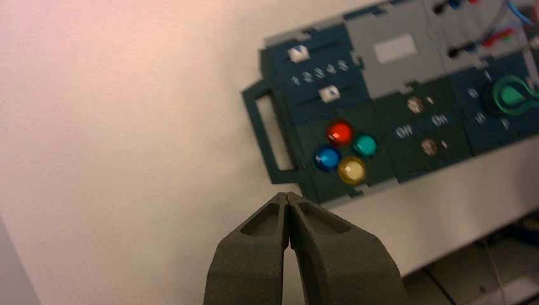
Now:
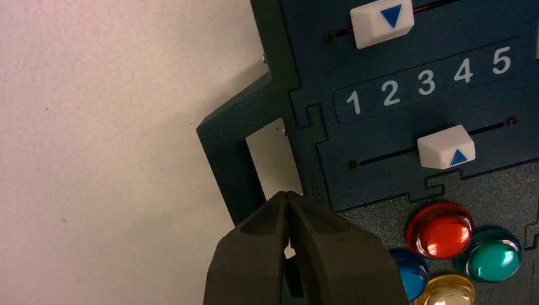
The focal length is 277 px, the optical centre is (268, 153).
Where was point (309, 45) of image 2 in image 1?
[278, 62]
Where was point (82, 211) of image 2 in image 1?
[167, 172]
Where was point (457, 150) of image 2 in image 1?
[330, 90]
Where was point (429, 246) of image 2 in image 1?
[334, 135]
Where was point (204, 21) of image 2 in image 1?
[238, 74]
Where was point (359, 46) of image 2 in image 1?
[295, 62]
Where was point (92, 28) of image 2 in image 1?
[190, 78]
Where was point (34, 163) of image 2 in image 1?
[149, 143]
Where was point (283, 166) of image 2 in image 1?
[277, 140]
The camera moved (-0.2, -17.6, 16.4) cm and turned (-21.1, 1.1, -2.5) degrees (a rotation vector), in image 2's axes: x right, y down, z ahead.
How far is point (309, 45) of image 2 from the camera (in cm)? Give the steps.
Match in image 1: (278, 62)
Lens distortion: small
Without the rotation = (278, 62) rotated by (21.1, -1.1, 2.5) degrees = (282, -73)
Shift in y = -73 - 45 = -118 px
Pixels from centre = -73 - 153 = -226 px
Depth = (focal length · move down - pixels from centre · move ahead) / shift = (277 · (-17.6) - (-226) · 16.4) / (-118) = (-4875.2 - (-3706.4)) / (-118) = -1168.8 / (-118) = 9.9 cm
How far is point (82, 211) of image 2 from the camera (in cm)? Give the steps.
Match in image 1: (167, 172)
Lens distortion: small
Without the rotation = (167, 172) rotated by (21.1, -1.1, 2.5) degrees = (157, 62)
Shift in y = 62 - 211 = -149 px
Pixels from centre = 62 - 153 = -91 px
Depth = (focal length · move down - pixels from centre · move ahead) / shift = (277 · (-17.6) - (-91) · 16.4) / (-149) = (-4875.2 - (-1492.4)) / (-149) = -3382.8 / (-149) = 22.7 cm
